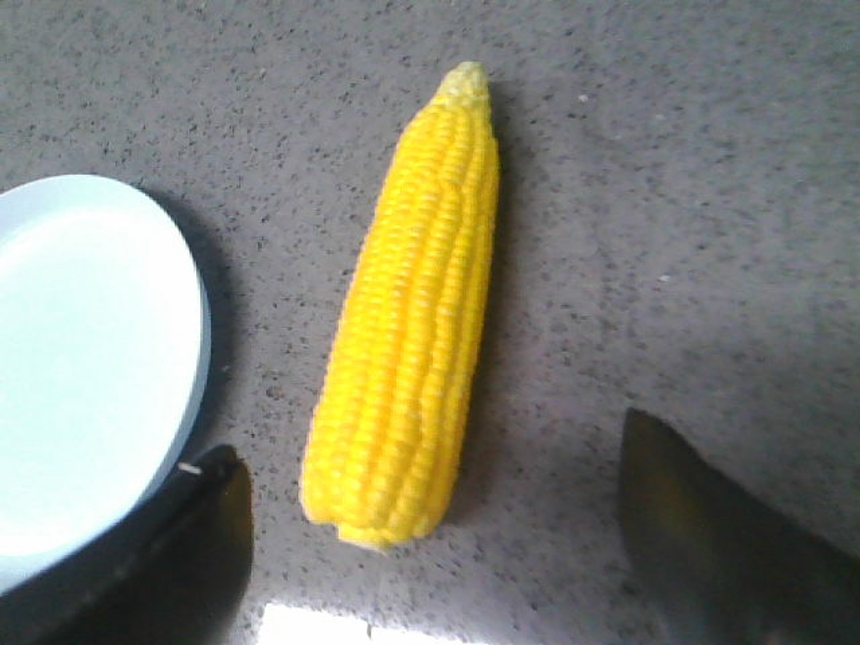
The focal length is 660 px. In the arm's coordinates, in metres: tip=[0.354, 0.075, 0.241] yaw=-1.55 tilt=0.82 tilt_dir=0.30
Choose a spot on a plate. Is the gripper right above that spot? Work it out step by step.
Plate: at (96, 363)
Where the gripper would land: (547, 543)
Gap right in the image ≈ -0.191 m
Gap up in the image ≈ 0.083 m
Image right, in the arm's axes = (cos(yaw), sin(yaw)) = (cos(-1.55), sin(-1.55)) = (0.021, -1.000)
Image up, in the arm's axes = (-sin(yaw), cos(yaw)) = (1.000, 0.021)
Move = gap right * image right + gap up * image up = -0.191 * (0.021, -1.000) + 0.083 * (1.000, 0.021) = (0.079, 0.193) m
Target = tip + move = (0.354, 0.075) + (0.079, 0.193) = (0.433, 0.268) m
Distance to move = sqrt(0.079^2 + 0.193^2) = 0.209 m
Lined up (within 0.02 m)? 0.209 >= 0.02, so no
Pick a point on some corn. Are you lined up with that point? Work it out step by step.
Corn: at (410, 309)
Where the gripper would land: (547, 543)
Gap right in the image ≈ -0.031 m
Gap up in the image ≈ 0.069 m
Image right, in the arm's axes = (cos(yaw), sin(yaw)) = (cos(-1.55), sin(-1.55)) = (0.021, -1.000)
Image up, in the arm's axes = (-sin(yaw), cos(yaw)) = (1.000, 0.021)
Move = gap right * image right + gap up * image up = -0.031 * (0.021, -1.000) + 0.069 * (1.000, 0.021) = (0.068, 0.032) m
Target = tip + move = (0.354, 0.075) + (0.068, 0.032) = (0.422, 0.107) m
Distance to move = sqrt(0.068^2 + 0.032^2) = 0.075 m
Lined up (within 0.02 m)? 0.075 >= 0.02, so no
